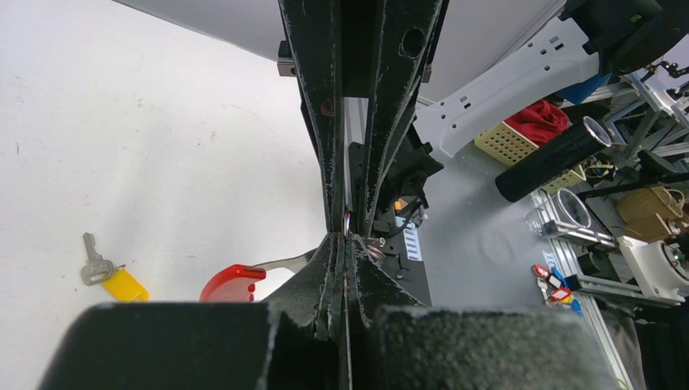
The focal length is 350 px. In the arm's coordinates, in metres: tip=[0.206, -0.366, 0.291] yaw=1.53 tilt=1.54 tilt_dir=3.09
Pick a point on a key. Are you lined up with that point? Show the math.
Key: pixel (99, 268)
Where the gripper would land, going straight down: (213, 367)
Error right in the image: about -0.124 m
Error up in the image: about 0.071 m
Image right, in the arm's axes = (cos(yaw), sin(yaw)) = (cos(1.53), sin(1.53)) = (0.041, 0.999)
Image up, in the arm's axes = (-sin(yaw), cos(yaw)) = (-0.999, 0.041)
Move = error right * image right + error up * image up = -0.124 * (0.041, 0.999) + 0.071 * (-0.999, 0.041) = (-0.076, -0.121) m
Target = tip + move = (0.206, -0.366) + (-0.076, -0.121) = (0.130, -0.487) m
Distance to move = sqrt((-0.076)^2 + (-0.121)^2) = 0.143 m
Lined up (within 0.02 m)? 0.143 >= 0.02, so no
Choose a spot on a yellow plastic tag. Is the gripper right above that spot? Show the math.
Yellow plastic tag: pixel (125, 288)
Where the gripper would land, going straight down: (213, 367)
Error right in the image: about -0.096 m
Error up in the image: about 0.057 m
Image right, in the arm's axes = (cos(yaw), sin(yaw)) = (cos(1.53), sin(1.53)) = (0.041, 0.999)
Image up, in the arm's axes = (-sin(yaw), cos(yaw)) = (-0.999, 0.041)
Move = error right * image right + error up * image up = -0.096 * (0.041, 0.999) + 0.057 * (-0.999, 0.041) = (-0.061, -0.094) m
Target = tip + move = (0.206, -0.366) + (-0.061, -0.094) = (0.145, -0.460) m
Distance to move = sqrt((-0.061)^2 + (-0.094)^2) = 0.112 m
Lined up (within 0.02 m)? 0.112 >= 0.02, so no
